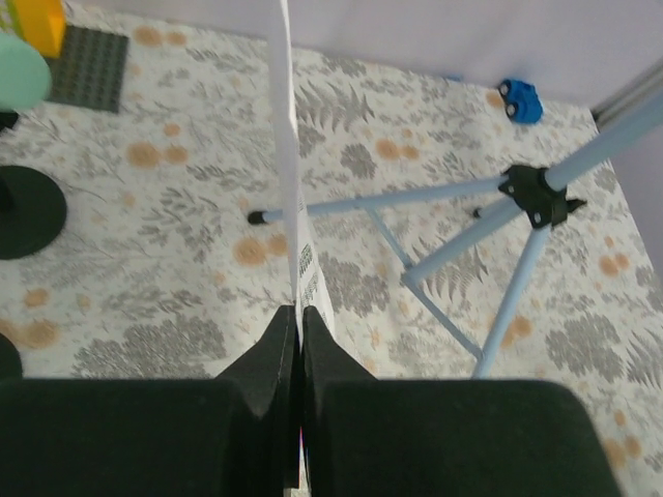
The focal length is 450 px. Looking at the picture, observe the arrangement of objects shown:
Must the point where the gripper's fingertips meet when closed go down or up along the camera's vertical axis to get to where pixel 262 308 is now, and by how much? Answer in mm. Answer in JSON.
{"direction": "down", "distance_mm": 50}

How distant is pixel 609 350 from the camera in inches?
27.42

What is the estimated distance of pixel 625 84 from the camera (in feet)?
3.006

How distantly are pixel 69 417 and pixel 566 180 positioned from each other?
38.9cm

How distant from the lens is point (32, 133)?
0.505 m

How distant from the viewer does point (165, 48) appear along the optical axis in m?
0.624

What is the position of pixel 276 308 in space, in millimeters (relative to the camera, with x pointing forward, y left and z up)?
(529, 67, -71)

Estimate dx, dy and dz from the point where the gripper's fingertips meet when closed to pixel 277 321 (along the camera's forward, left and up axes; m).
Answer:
(-0.026, 0.005, 0.000)

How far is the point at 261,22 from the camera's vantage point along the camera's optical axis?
672 mm

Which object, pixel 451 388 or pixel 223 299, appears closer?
pixel 451 388

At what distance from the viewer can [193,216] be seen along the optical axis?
53.6 centimetres

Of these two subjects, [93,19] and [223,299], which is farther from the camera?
[93,19]

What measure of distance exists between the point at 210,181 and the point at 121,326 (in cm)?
21.0

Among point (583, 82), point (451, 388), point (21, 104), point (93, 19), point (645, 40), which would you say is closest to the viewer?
point (451, 388)

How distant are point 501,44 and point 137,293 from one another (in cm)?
71.1

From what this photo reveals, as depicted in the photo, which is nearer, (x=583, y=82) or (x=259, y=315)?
(x=259, y=315)

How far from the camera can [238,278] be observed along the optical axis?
0.527 m

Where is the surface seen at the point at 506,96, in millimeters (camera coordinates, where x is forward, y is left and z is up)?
(849, -324, 283)

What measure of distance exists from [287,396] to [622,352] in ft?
2.587

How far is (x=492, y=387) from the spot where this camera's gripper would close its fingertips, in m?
0.117

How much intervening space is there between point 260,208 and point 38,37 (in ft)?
1.109

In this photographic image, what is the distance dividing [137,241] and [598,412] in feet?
2.164

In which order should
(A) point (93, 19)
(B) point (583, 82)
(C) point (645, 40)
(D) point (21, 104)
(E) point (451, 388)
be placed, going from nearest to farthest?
(E) point (451, 388), (D) point (21, 104), (A) point (93, 19), (C) point (645, 40), (B) point (583, 82)

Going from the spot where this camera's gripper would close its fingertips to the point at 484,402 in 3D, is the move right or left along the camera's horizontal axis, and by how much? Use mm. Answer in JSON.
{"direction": "right", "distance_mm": 22}

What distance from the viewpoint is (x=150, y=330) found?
0.466 metres

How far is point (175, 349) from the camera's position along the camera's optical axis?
46.8cm

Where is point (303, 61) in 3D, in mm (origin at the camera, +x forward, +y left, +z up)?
(710, 47, 298)
